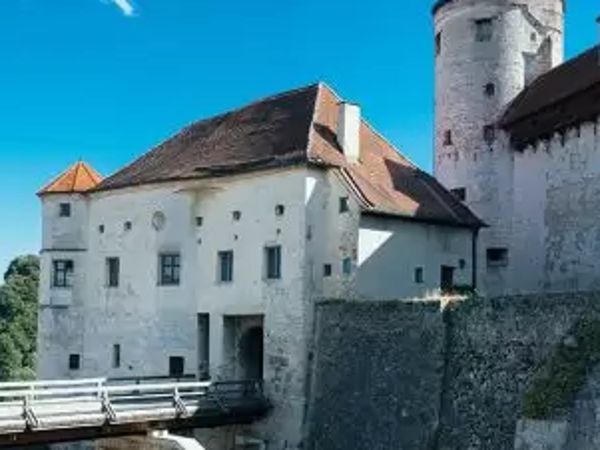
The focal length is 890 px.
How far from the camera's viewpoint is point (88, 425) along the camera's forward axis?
63.8 ft

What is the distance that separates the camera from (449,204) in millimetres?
27395

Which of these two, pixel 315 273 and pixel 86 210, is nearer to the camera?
pixel 315 273

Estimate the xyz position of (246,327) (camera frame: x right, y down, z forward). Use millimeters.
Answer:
(-1612, 3078, 26292)

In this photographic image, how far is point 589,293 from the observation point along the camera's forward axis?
55.1 ft

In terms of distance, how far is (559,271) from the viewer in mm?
28008

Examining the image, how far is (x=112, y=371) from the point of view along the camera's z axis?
2872 centimetres

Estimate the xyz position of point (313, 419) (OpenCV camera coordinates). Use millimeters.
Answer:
(367, 5114, 22984)

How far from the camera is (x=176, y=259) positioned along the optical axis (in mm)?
27536

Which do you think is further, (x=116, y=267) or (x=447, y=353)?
(x=116, y=267)

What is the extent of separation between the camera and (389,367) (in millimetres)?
21324

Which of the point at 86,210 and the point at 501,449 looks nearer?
the point at 501,449

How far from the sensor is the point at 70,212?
100 feet

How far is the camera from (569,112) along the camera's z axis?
27.9 meters

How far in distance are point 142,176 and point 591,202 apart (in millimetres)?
13997

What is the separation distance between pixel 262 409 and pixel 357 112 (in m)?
9.01

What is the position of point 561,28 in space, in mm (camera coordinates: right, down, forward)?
(9138, -6832, 31915)

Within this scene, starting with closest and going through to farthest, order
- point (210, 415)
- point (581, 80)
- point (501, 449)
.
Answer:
point (501, 449), point (210, 415), point (581, 80)

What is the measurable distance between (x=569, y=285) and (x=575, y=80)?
6.44 metres

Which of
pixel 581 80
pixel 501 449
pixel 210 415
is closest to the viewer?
pixel 501 449

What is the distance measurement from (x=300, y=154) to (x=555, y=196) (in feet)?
29.7

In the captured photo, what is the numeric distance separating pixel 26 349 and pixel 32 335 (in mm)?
1622

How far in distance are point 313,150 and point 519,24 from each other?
1066 centimetres
